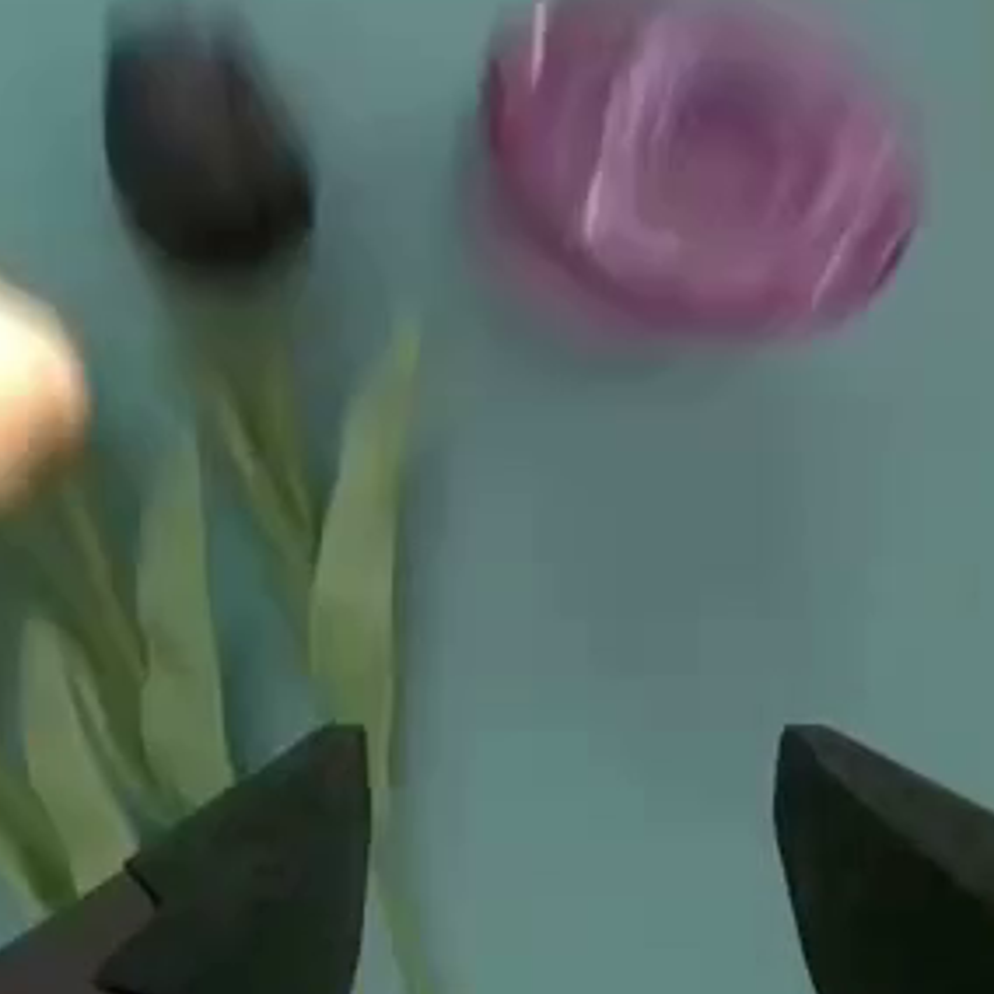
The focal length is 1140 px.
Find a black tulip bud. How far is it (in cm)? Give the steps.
Pixel: (201, 127)
Edges: (113, 178), (284, 114)
Size in the image = √((284 - 113)² + (178 - 114)²) = 183 px
Actual size ≈ 3.3 cm
Distance from the camera = focal length · actual size / size in the image = 1140 · 3.3 / 183 = 20.6 cm
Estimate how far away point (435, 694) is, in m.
0.25
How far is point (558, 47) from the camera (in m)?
0.21
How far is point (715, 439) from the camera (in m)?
0.24
